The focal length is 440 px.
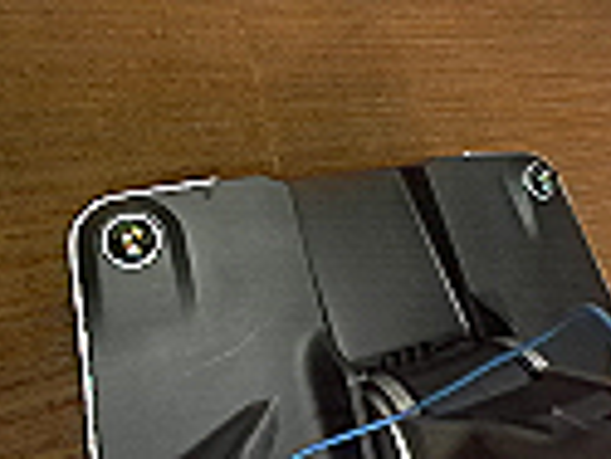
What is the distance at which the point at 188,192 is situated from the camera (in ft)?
1.589

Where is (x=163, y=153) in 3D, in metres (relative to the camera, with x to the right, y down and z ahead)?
(-0.220, -0.118, 0.710)

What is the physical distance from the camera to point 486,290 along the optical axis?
0.535 metres

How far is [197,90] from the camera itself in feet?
2.650

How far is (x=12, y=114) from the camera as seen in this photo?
2.446 ft

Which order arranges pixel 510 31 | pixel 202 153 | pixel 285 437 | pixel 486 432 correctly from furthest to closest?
pixel 510 31 > pixel 202 153 > pixel 285 437 > pixel 486 432

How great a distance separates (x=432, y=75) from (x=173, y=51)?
0.501m

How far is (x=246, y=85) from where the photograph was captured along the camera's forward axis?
0.814 meters

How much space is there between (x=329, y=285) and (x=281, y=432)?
16.9 centimetres

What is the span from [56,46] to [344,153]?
542mm

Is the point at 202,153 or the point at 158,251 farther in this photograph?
the point at 202,153

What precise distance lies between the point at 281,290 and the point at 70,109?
1.812ft

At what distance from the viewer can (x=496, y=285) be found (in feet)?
1.775

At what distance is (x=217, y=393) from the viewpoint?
0.427 m

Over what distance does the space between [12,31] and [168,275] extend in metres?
0.618

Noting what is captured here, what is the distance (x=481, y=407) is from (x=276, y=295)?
0.729ft

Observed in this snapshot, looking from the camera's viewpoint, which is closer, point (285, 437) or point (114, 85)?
point (285, 437)

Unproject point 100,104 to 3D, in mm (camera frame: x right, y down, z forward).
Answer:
(-353, -216, 795)

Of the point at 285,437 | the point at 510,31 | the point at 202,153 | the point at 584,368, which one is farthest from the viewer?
the point at 510,31

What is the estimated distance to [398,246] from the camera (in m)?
0.564

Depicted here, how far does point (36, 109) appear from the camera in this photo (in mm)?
762

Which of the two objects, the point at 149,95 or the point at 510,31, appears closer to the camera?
the point at 149,95

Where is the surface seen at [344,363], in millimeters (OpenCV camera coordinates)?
(40, 136, 448)
